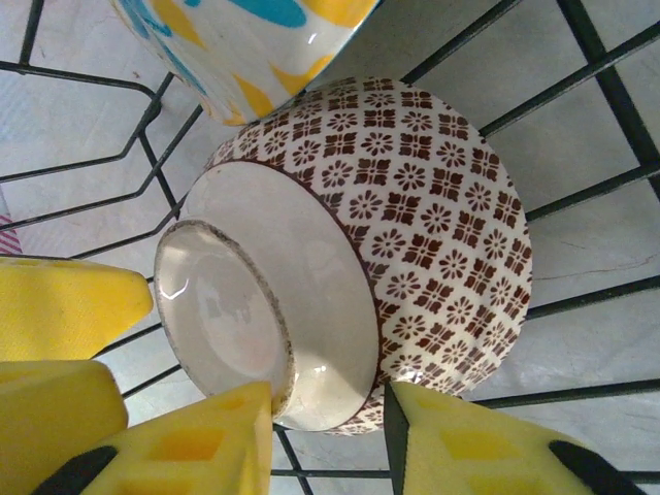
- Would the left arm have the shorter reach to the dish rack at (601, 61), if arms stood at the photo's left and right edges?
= no
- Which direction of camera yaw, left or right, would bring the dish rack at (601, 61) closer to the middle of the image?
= right
